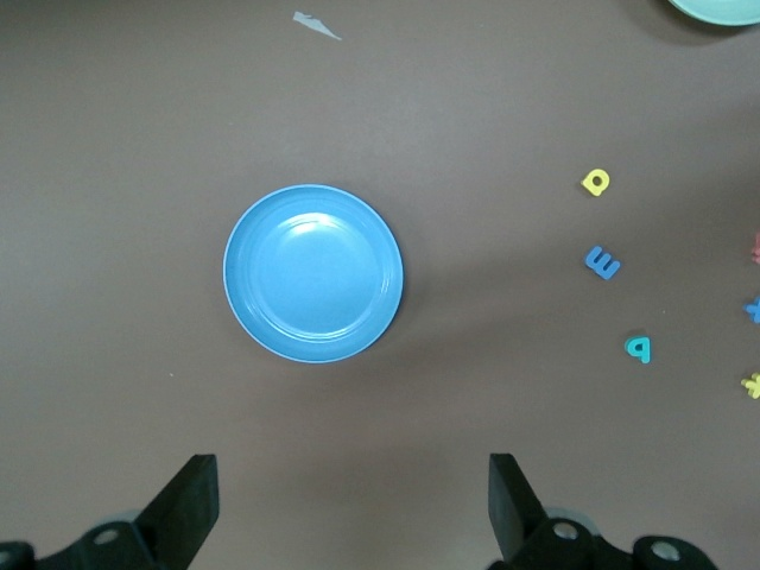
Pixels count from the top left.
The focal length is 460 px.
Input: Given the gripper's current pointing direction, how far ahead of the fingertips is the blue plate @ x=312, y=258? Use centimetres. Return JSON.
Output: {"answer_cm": 36.0}
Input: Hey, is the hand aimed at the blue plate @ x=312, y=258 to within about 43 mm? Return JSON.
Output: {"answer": false}
